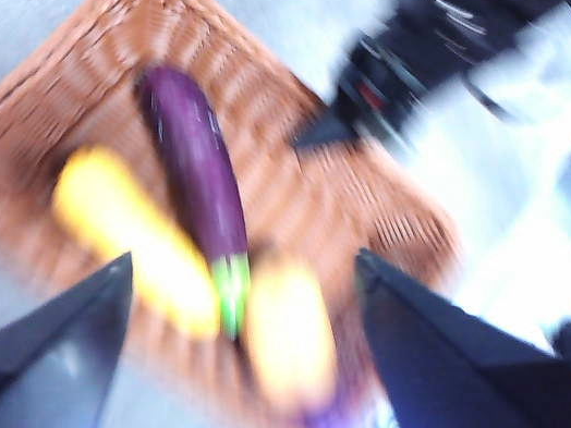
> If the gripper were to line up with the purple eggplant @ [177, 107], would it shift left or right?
Easy: left.
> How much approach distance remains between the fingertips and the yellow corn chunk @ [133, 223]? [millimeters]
Looks like 164 millimeters.
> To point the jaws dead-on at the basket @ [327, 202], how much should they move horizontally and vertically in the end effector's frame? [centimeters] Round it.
The sideways and vertical offset from the gripper's axis to the basket @ [327, 202] is 7 centimeters right and 10 centimeters down.
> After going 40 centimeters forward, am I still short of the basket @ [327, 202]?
No
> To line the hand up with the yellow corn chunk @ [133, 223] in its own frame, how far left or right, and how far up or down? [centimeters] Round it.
In the gripper's own frame, pointing the fingers straight at the yellow corn chunk @ [133, 223] calls for a shift of 7 centimeters left and 7 centimeters down.
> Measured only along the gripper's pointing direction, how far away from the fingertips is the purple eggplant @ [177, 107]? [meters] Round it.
It's 0.22 meters.
